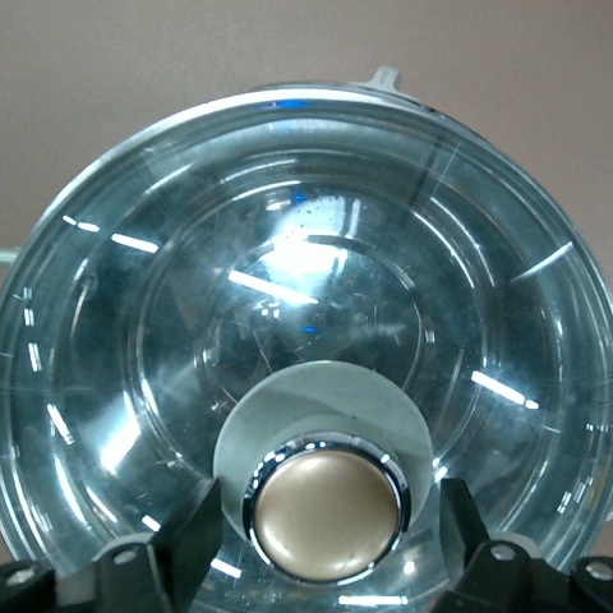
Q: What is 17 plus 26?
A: 17 plus 26 is 43.
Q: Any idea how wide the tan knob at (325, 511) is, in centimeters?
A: Just about 3.9 centimeters.
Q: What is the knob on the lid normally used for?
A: Lifting the lid
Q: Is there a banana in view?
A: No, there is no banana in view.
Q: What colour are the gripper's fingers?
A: The gripper's fingers are black.
